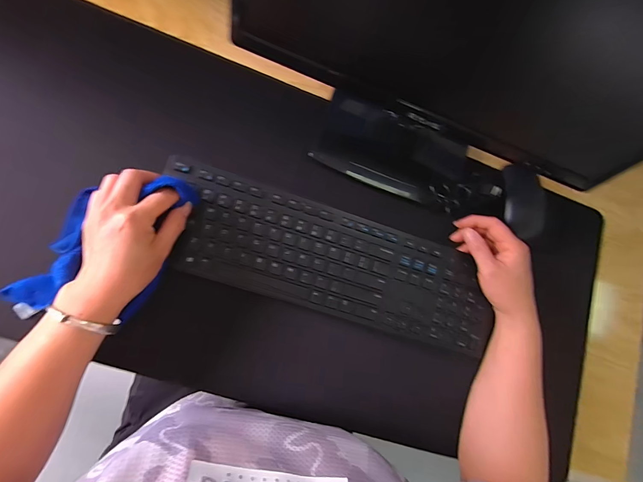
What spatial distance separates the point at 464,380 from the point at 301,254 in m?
0.269

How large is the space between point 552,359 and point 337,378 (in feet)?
1.127

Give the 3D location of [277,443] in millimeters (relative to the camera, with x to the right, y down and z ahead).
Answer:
(-38, 175, 269)

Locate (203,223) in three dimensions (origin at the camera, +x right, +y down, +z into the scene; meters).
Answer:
(-0.136, -0.020, 0.358)

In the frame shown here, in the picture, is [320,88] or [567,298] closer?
[320,88]

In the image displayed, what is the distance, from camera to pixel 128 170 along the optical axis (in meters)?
0.306

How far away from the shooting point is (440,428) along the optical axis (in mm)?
393

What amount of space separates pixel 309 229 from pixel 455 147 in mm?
309

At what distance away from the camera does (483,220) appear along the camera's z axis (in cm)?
39.6

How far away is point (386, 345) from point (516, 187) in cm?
29.8

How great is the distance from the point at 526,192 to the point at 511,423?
0.998 ft

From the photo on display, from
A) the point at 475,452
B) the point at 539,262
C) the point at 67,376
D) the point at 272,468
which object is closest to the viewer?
the point at 272,468

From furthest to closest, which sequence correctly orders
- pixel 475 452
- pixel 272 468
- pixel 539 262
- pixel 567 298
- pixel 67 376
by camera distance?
pixel 539 262 → pixel 567 298 → pixel 475 452 → pixel 67 376 → pixel 272 468

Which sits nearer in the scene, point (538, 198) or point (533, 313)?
point (533, 313)

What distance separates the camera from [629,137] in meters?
0.338

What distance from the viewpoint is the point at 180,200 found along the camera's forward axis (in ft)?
1.071

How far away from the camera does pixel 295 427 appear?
0.936 ft

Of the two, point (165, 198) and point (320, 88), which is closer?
point (165, 198)

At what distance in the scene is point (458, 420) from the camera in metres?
0.397

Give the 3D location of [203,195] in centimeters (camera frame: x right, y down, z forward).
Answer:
(-13.7, -5.3, 36.1)

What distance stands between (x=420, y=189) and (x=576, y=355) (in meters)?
0.335

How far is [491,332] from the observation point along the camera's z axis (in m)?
0.406

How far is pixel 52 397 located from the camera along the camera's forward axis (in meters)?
0.274
